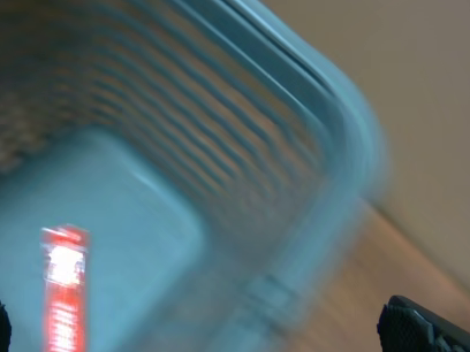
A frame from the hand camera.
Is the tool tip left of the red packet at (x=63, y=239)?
No.
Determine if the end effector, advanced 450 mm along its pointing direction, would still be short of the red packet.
No.
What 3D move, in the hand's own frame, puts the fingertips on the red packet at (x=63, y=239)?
Left by 144 mm, down by 160 mm, forward by 268 mm.
